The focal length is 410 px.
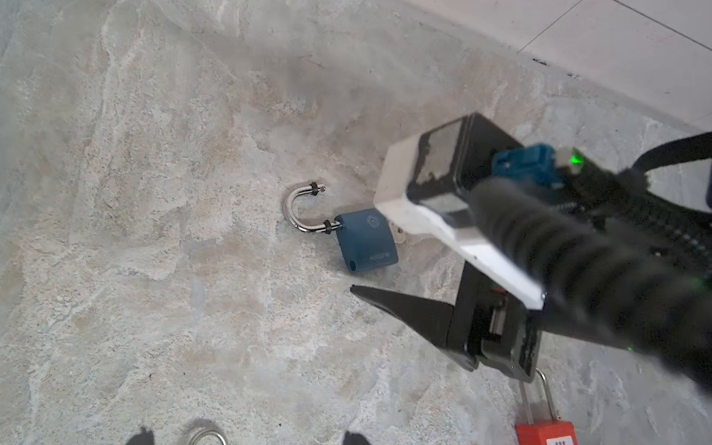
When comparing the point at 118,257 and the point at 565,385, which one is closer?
the point at 118,257

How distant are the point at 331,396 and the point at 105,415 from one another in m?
0.15

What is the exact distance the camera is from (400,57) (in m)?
0.43

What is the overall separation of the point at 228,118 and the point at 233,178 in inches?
1.92

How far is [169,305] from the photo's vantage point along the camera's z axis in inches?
9.59

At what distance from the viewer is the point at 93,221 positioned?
0.23 m

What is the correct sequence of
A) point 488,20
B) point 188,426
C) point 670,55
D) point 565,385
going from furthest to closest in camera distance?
point 670,55 > point 488,20 > point 565,385 > point 188,426

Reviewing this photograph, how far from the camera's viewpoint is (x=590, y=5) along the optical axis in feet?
1.73

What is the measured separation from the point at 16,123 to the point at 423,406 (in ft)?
1.13

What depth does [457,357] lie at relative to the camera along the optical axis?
227mm

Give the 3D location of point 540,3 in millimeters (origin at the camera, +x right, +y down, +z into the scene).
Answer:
(191, -226, 516)

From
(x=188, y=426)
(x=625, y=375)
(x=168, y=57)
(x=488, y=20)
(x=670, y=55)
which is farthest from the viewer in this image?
(x=670, y=55)

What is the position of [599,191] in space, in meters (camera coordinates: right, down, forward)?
(0.073, -0.009, 0.154)

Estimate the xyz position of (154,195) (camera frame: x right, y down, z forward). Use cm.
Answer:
(-14.0, -1.8, 25.7)

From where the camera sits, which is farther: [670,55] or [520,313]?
[670,55]

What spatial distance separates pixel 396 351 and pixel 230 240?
0.15 m

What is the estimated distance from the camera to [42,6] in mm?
247

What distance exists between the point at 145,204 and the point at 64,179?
0.05 m

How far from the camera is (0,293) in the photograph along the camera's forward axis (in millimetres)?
191

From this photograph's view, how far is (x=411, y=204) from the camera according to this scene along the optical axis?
0.566ft

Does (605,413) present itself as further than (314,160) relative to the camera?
Yes

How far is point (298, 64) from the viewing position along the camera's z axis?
36.0 centimetres

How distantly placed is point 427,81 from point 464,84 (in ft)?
0.16
